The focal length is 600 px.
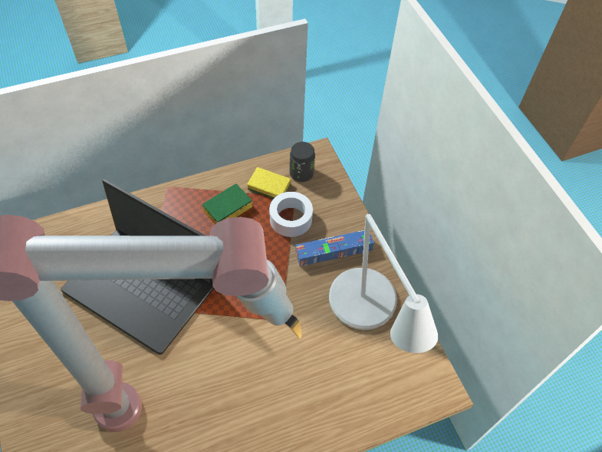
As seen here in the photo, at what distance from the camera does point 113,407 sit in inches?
46.97

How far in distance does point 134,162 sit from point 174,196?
30.4 cm

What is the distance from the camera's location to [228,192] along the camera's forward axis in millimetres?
1631

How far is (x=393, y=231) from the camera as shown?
1.992 m

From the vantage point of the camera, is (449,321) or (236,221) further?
(449,321)

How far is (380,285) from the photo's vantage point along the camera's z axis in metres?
1.503

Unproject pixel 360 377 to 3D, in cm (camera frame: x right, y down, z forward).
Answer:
(13.7, 35.3, 138.9)

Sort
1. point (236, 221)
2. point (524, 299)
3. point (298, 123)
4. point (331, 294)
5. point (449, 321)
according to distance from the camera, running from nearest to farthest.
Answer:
point (236, 221), point (524, 299), point (331, 294), point (449, 321), point (298, 123)

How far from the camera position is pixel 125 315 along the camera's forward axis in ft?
4.742

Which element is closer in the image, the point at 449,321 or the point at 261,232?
the point at 261,232

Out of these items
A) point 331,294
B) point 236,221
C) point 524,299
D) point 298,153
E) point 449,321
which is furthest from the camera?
point 449,321

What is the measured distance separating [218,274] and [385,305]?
29.50 inches

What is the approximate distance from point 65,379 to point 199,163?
0.863 meters

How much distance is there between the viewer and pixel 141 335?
141.7 centimetres

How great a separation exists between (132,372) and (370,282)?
0.610m

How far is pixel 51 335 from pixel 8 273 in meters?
0.218

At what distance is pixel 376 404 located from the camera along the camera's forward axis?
1356 mm

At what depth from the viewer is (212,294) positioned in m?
1.495

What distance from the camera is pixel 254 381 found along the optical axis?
1.378m

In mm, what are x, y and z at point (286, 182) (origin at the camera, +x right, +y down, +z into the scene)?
(-41, -122, 1665)

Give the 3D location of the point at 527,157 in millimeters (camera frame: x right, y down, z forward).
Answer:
(451, -136, 1192)

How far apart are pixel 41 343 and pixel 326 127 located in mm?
1670

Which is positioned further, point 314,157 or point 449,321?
point 449,321
